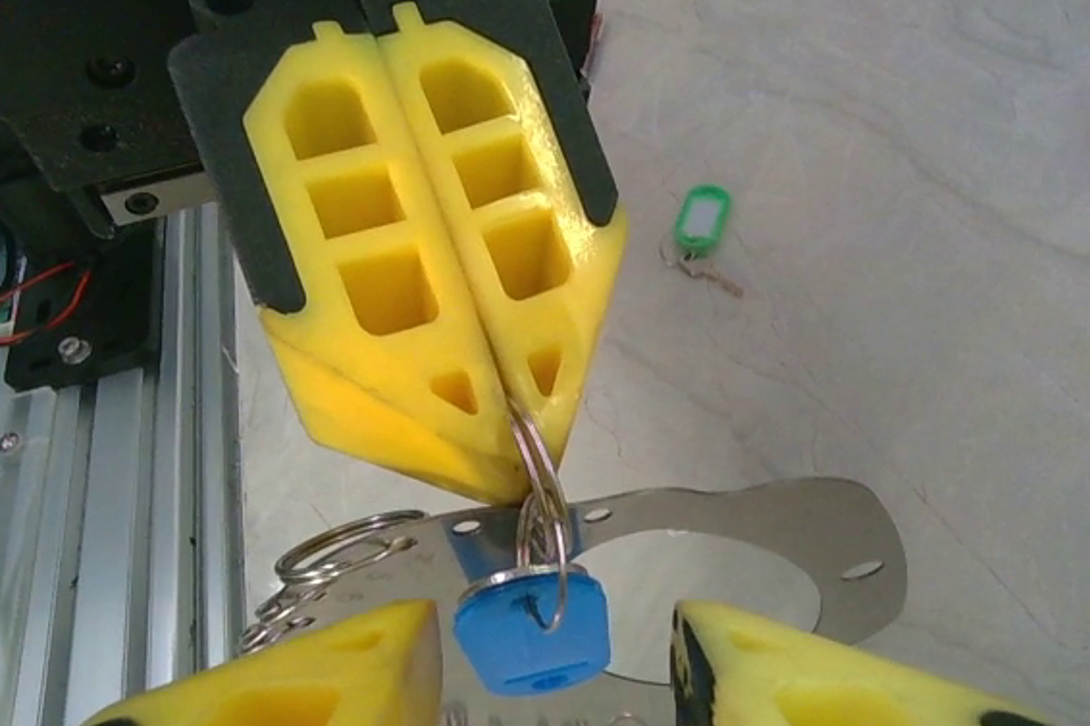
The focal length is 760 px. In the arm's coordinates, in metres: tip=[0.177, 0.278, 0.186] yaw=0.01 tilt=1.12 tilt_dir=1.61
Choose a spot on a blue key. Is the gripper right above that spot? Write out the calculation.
Blue key: pixel (534, 636)
Going straight down, the gripper lands at: (561, 668)
Gap right in the image ~ -0.004 m
Gap up in the image ~ 0.004 m
Image right, in the arm's axes = (cos(yaw), sin(yaw)) = (cos(0.01), sin(0.01)) = (1.000, 0.010)
Image up, in the arm's axes = (-sin(yaw), cos(yaw)) = (-0.010, 1.000)
Move = gap right * image right + gap up * image up = -0.004 * (1.000, 0.010) + 0.004 * (-0.010, 1.000) = (-0.004, 0.004) m
Goal = tip + move = (0.177, 0.278) + (-0.004, 0.004) = (0.173, 0.282) m
Length of the move = sqrt((-0.004)**2 + 0.004**2) = 0.006 m
Lined up (within 0.02 m)? 0.006 < 0.02, so yes
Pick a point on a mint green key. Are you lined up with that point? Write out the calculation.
Mint green key: pixel (703, 222)
Going straight down, the gripper lands at: (561, 668)
Gap right in the image ~ 0.065 m
Gap up in the image ~ 0.250 m
Image right, in the arm's axes = (cos(yaw), sin(yaw)) = (cos(0.01), sin(0.01)) = (1.000, 0.010)
Image up, in the arm's axes = (-sin(yaw), cos(yaw)) = (-0.010, 1.000)
Move = gap right * image right + gap up * image up = 0.065 * (1.000, 0.010) + 0.250 * (-0.010, 1.000) = (0.062, 0.251) m
Goal = tip + move = (0.177, 0.278) + (0.062, 0.251) = (0.239, 0.529) m
Length of the move = sqrt(0.062**2 + 0.251**2) = 0.259 m
Lined up (within 0.02 m)? 0.259 >= 0.02, so no
